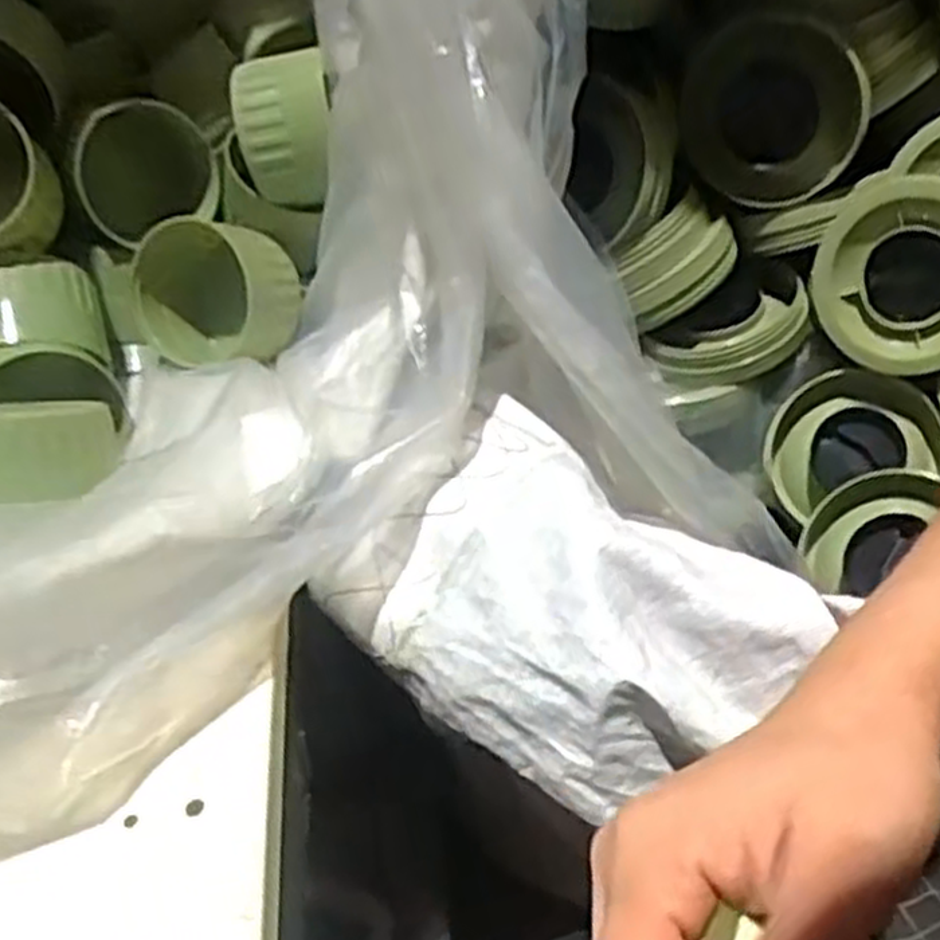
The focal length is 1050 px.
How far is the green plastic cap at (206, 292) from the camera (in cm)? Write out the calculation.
Opposite edges: (130, 292), (304, 292)
True size ≈ 11.9 cm
Apparent size = 304 - 130 = 174 px
Depth = focal length · true size / apparent size = 1050 · 11.9 / 174 = 71.8 cm
